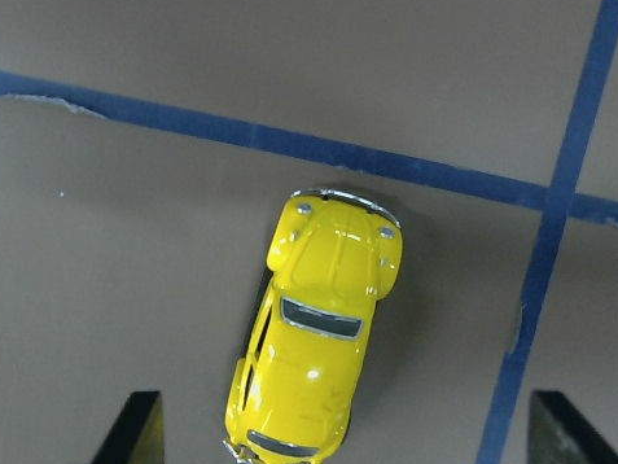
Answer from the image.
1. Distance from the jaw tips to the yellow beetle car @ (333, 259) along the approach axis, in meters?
About 0.052 meters.
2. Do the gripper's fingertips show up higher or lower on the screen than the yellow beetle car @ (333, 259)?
Lower.
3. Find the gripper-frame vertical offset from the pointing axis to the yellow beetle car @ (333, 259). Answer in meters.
Up 0.028 meters.
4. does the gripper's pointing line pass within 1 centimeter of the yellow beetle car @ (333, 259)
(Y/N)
N.
